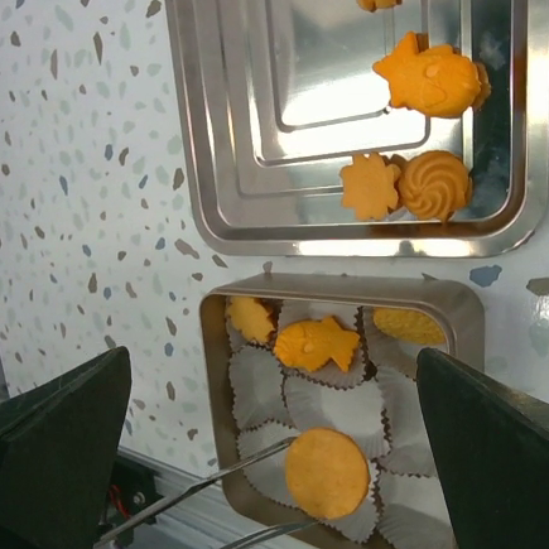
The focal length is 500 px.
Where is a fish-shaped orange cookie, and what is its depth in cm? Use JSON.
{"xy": [308, 343], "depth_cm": 34.7}
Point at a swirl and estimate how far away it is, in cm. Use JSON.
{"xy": [437, 186], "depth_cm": 28.1}
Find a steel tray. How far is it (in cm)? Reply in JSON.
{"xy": [283, 96], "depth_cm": 34.3}
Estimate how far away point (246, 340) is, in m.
0.386
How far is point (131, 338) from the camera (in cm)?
51.8
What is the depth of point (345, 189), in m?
0.317
